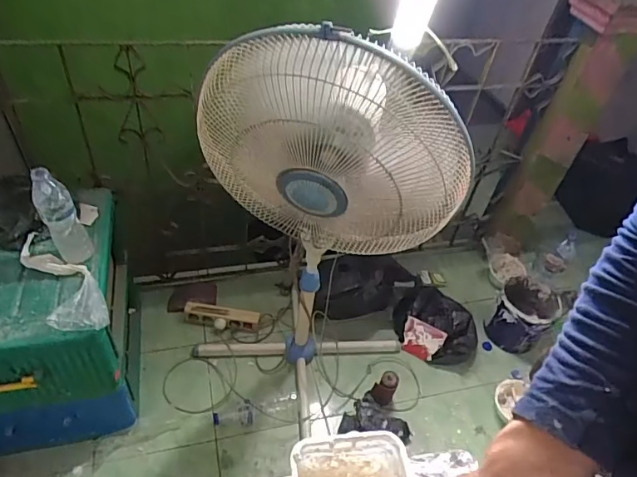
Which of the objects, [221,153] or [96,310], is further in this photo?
[96,310]

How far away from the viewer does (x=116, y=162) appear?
3.810 ft

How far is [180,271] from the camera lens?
5.003 feet

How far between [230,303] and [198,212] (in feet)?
1.171

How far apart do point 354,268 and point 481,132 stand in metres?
0.614

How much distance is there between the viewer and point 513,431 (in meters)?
0.351

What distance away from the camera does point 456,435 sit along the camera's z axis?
4.440 feet

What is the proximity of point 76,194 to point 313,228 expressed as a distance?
0.618 metres

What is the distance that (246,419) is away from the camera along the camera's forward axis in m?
1.265

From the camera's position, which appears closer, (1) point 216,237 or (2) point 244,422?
(2) point 244,422

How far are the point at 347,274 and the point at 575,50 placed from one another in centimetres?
111.6

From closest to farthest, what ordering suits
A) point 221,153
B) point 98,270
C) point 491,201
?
point 221,153 < point 98,270 < point 491,201

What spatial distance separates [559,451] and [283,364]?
1127mm

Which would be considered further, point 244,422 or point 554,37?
point 554,37

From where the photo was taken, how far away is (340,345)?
1.479 m

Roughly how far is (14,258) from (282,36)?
0.776 m

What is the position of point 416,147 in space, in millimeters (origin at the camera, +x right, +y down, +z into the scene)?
(127, -118, 623)

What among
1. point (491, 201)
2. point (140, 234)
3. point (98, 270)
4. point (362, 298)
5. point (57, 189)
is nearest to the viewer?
point (57, 189)

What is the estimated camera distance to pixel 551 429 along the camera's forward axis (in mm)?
341

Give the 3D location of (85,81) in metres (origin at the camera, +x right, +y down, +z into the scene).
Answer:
(-0.490, -0.331, 1.007)

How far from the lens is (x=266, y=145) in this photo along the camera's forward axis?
68.3cm

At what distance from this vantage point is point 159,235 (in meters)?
1.370

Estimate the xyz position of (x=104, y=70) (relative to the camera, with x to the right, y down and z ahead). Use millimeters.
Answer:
(-445, -350, 996)
